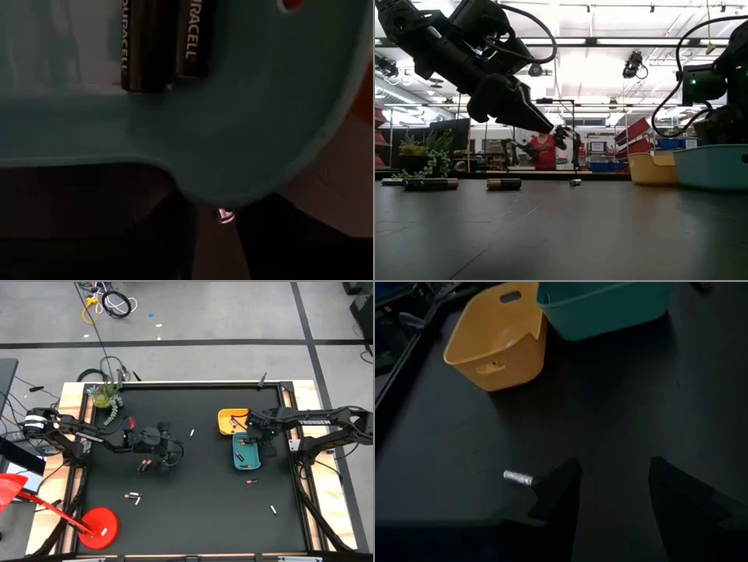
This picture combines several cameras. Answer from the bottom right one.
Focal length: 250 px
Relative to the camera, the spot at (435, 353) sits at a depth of 45.1 cm.
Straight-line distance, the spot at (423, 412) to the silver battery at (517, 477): 20.9 cm.
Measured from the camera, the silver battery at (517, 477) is 22.7 cm away.
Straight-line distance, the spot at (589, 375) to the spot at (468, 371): 13.2 cm.
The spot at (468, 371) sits 28.4 cm from the camera.
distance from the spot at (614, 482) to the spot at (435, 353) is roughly 39.5 cm
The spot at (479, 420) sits 30.5 cm from the camera.
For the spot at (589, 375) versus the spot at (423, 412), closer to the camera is the spot at (589, 375).
